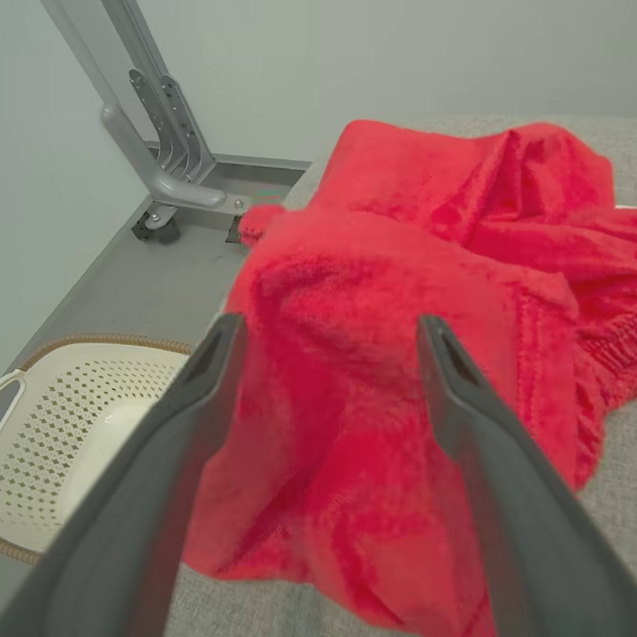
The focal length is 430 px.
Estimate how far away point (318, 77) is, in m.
0.649
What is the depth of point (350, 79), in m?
0.630
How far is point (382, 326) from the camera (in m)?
0.120
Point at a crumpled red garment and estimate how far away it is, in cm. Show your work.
Location: (460, 222)
Edges: (257, 579), (579, 140)
Size in pixels = sqrt((579 - 257)^2 + (579 - 140)^2) = 544 px
True size ≈ 24.1 cm
Distance from the camera = focal length * true size / size in pixels = 430 * 24.1 / 544 = 19.0 cm
